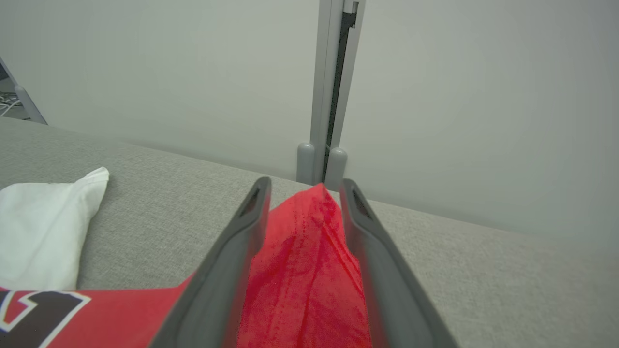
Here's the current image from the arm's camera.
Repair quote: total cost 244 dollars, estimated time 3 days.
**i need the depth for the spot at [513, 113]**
Roughly 38.0 cm from the viewpoint.

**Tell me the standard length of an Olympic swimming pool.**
50 metres

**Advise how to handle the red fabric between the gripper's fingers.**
Pinch the raised fold gently and lift it slowly so the fabric doesn't slip or snag.

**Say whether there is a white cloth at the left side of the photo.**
Yes, a white cloth is lying at the left side.

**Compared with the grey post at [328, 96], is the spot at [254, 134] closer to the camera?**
no

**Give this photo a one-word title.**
Laundry

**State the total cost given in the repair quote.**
The total cost is 244 dollars.

